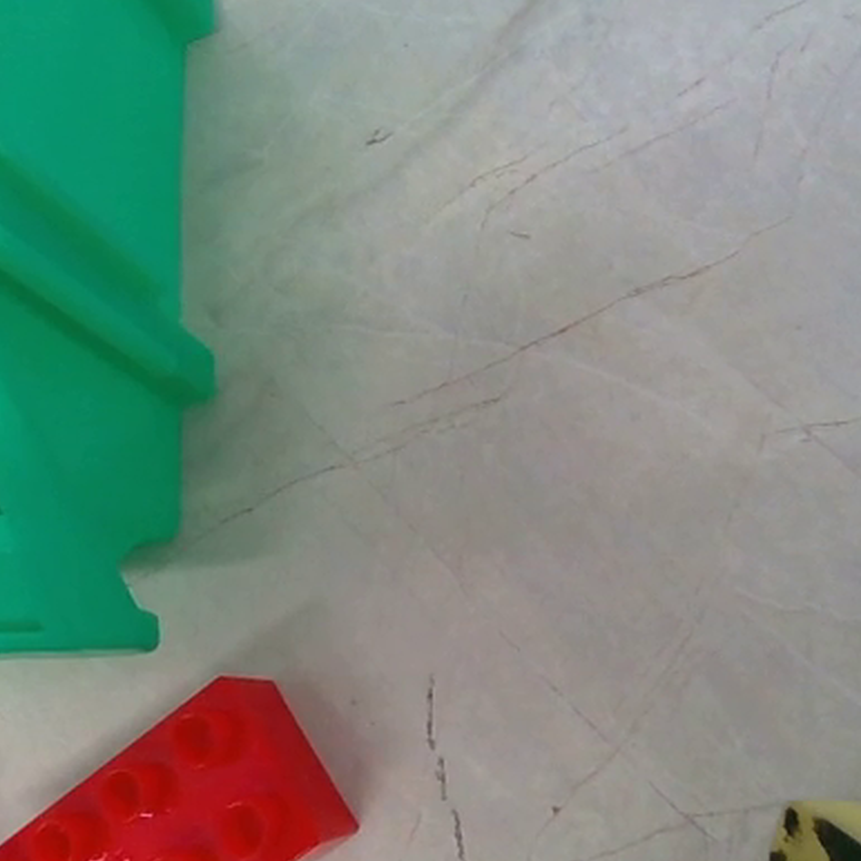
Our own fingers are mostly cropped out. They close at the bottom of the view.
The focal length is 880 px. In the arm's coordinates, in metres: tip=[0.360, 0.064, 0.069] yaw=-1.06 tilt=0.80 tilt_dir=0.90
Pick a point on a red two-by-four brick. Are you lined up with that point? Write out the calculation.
Red two-by-four brick: at (159, 850)
Spot straight below the gripper: (460, 816)
Error right in the image ≈ -0.046 m
Error up in the image ≈ -0.005 m
Image right, in the arm's axes = (cos(yaw), sin(yaw)) = (cos(-1.06), sin(-1.06)) = (0.489, -0.872)
Image up, in the arm's axes = (-sin(yaw), cos(yaw)) = (0.872, 0.489)
Move = error right × image right + error up × image up = -0.046 × (0.489, -0.872) + (-0.005) × (0.872, 0.489) = (-0.027, 0.038) m
New position = tip + move = (0.360, 0.064) + (-0.027, 0.038) = (0.333, 0.102) m
Distance to move = √((-0.027)² + 0.038²) = 0.047 m
Lined up (within 0.02 m)? 0.047 ≥ 0.02, so no
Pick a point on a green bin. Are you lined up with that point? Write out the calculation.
Green bin: at (41, 315)
Spot straight below the gripper: (460, 816)
Error right in the image ≈ -0.049 m
Error up in the image ≈ 0.074 m
Image right, in the arm's axes = (cos(yaw), sin(yaw)) = (cos(-1.06), sin(-1.06)) = (0.489, -0.872)
Image up, in the arm's axes = (-sin(yaw), cos(yaw)) = (0.872, 0.489)
Move = error right × image right + error up × image up = -0.049 × (0.489, -0.872) + 0.074 × (0.872, 0.489) = (0.041, 0.079) m
New position = tip + move = (0.360, 0.064) + (0.041, 0.079) = (0.401, 0.143) m
Distance to move = √(0.041² + 0.079²) = 0.089 m
Lined up (within 0.02 m)? 0.089 ≥ 0.02, so no
